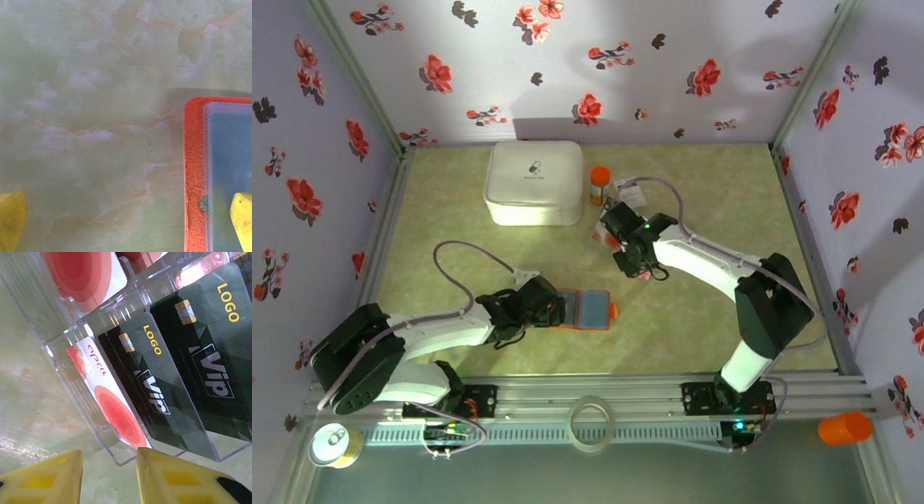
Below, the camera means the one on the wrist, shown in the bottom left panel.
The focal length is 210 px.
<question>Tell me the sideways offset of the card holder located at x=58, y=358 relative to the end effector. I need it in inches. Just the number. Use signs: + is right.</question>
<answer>-1.5</answer>
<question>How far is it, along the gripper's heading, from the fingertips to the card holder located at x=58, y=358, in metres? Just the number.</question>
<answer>0.080</answer>
